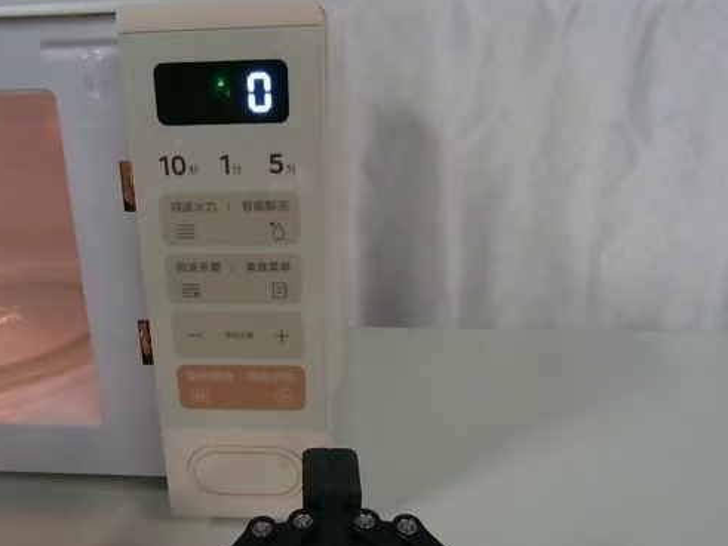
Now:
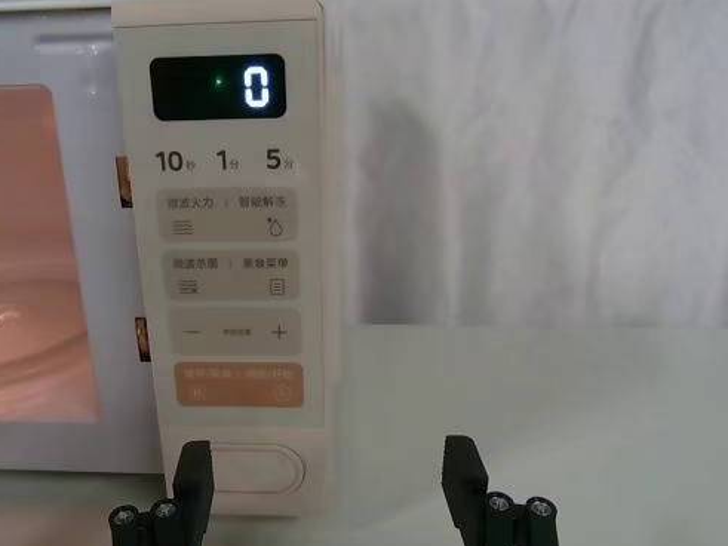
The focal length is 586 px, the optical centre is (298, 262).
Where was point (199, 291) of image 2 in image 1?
[202, 294]
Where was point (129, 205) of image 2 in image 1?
[133, 209]
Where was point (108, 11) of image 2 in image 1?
[113, 16]
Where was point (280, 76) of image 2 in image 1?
[283, 81]
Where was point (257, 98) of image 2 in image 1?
[260, 103]
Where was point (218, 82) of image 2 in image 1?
[221, 87]
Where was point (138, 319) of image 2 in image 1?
[141, 322]
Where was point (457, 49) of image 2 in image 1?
[458, 53]
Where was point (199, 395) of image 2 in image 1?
[202, 398]
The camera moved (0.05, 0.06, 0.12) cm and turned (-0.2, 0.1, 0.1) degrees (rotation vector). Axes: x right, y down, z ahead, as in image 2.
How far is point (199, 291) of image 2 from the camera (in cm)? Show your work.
Same point in image 1: (202, 294)
Lens distortion: small
Without the rotation = (202, 294) rotated by (0.2, -0.1, -0.1) degrees = (201, 292)
Shift in x = 201 − 199 = 2 px, too small to triangulate
Depth by eye ≈ 25.5 cm
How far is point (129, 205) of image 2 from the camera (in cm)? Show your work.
Same point in image 1: (133, 209)
Lens distortion: small
Without the rotation = (133, 209) rotated by (0.2, -0.1, -0.1) degrees = (132, 207)
Shift in x = 132 − 129 = 3 px, too small to triangulate
Depth by eye ≈ 24.7 cm
